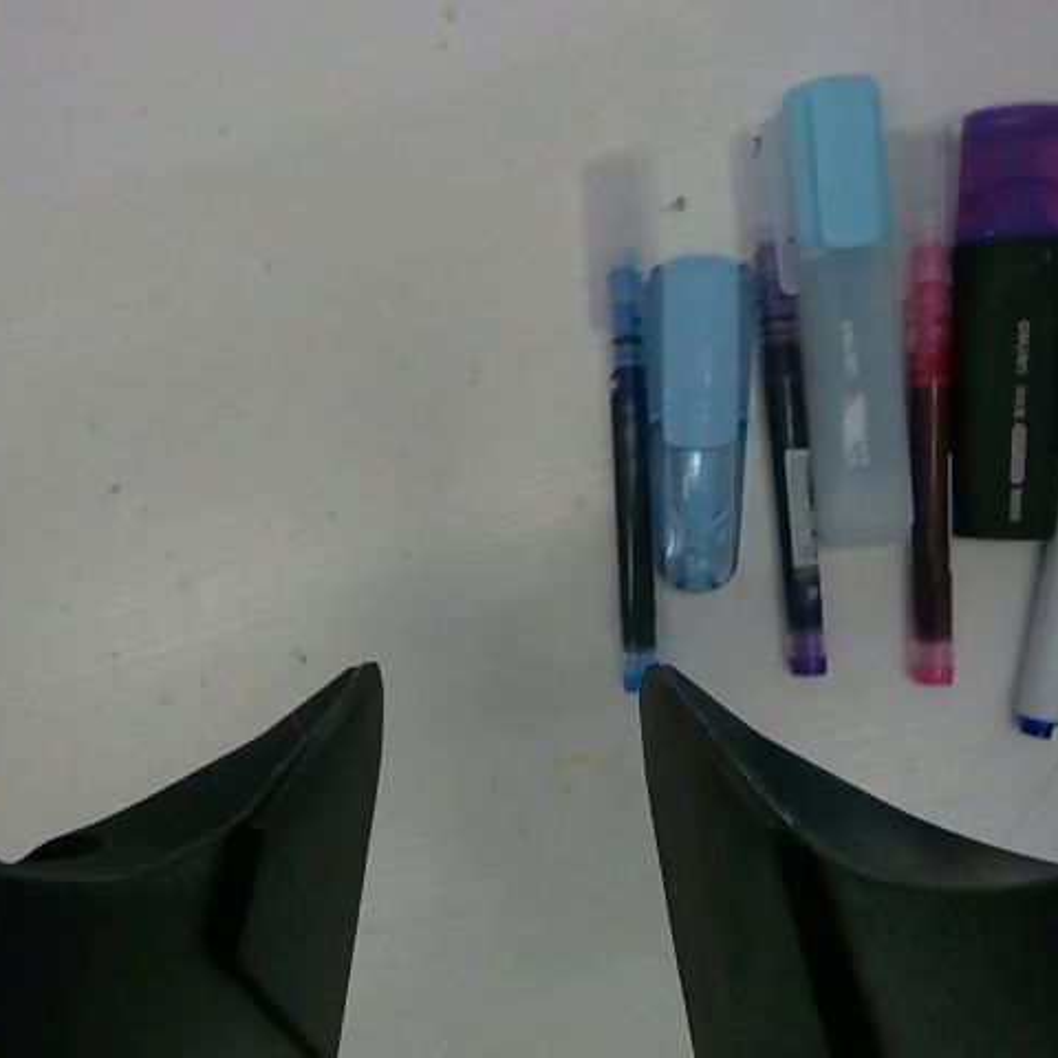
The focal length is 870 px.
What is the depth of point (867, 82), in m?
0.212
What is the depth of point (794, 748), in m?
0.229
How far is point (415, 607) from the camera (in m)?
0.240
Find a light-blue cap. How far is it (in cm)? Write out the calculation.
Location: (836, 159)
Opposite edges: (828, 78), (843, 250)
Apparent size = √((843 - 828)² + (250 - 78)²) = 173 px
True size ≈ 4.3 cm
Distance = focal length × true size / apparent size = 870 × 4.3 / 173 = 21.6 cm
